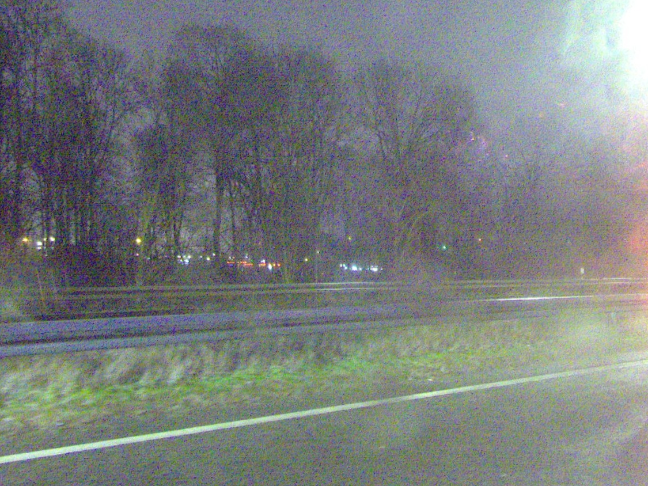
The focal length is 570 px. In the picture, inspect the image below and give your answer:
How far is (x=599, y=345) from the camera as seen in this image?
8.72 metres

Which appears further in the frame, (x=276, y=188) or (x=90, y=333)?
(x=276, y=188)

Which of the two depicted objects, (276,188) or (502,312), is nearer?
(502,312)

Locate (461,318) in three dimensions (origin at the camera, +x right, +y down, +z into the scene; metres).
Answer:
(2.08, 1.10, 8.71)

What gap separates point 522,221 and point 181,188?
45146 millimetres

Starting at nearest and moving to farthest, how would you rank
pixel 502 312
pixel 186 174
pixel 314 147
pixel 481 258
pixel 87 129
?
pixel 502 312, pixel 186 174, pixel 314 147, pixel 87 129, pixel 481 258

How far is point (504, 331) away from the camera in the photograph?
351 inches

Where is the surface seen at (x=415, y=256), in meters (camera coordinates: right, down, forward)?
(4.40, 0.63, 27.85)

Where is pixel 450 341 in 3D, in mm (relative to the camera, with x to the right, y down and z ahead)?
(1781, 1349, 8092)

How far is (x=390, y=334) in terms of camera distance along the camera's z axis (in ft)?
26.0

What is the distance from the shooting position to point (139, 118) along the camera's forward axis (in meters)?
20.7

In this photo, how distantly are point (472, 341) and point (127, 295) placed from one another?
536 inches

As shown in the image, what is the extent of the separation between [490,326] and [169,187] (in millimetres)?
17872

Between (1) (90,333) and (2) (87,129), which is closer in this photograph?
(1) (90,333)

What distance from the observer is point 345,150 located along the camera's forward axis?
24.8 metres

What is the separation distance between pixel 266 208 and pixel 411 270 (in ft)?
24.3

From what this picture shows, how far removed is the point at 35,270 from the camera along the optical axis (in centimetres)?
1772

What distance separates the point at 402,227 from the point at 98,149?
3126 cm

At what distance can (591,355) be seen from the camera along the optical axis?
26.5 feet

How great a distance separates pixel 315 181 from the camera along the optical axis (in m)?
24.8

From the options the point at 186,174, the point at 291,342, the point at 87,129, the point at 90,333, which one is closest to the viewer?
the point at 90,333

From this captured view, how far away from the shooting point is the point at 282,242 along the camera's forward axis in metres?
27.7

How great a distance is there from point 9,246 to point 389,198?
1478 centimetres
